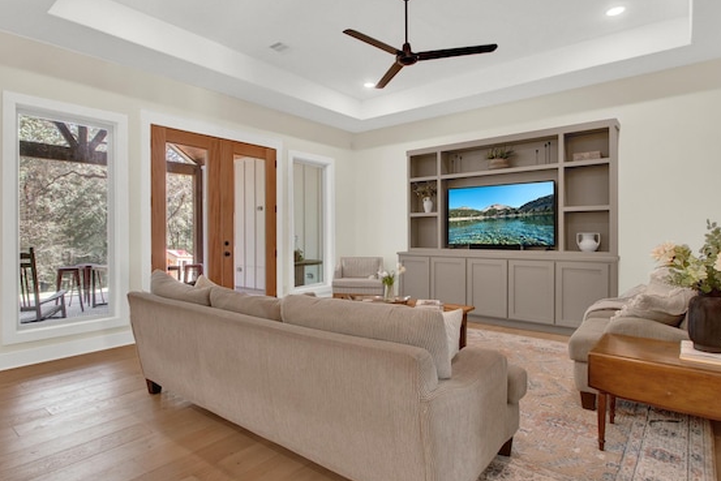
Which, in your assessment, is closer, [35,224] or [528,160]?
[35,224]

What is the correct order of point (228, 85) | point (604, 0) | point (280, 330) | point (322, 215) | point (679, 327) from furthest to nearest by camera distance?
point (322, 215) > point (228, 85) > point (604, 0) > point (679, 327) > point (280, 330)

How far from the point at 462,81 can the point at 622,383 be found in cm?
430

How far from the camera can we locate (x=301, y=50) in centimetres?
468

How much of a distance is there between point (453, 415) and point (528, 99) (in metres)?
5.00

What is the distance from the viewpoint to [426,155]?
21.0ft

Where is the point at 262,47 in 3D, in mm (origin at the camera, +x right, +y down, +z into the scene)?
(-1090, -2144, 4611)

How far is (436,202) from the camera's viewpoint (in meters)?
6.29

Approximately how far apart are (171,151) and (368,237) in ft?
11.3

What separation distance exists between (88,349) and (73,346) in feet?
0.45

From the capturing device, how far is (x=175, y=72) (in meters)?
4.49

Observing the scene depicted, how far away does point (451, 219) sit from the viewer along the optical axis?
595 cm

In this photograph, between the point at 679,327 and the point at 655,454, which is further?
the point at 679,327

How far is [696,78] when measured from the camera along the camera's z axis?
4.41 m

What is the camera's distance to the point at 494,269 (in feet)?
17.3

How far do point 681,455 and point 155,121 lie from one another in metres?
5.19

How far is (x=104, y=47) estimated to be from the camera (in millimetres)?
3880

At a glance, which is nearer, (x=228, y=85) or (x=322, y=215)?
(x=228, y=85)

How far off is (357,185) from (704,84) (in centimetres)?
466

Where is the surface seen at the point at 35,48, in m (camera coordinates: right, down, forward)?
(-2.96, -1.75, 3.74)

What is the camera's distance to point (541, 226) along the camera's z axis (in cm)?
520

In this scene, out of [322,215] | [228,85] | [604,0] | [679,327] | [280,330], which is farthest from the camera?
[322,215]

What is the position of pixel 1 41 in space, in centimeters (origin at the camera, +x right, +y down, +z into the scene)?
(-312, -173, 356)
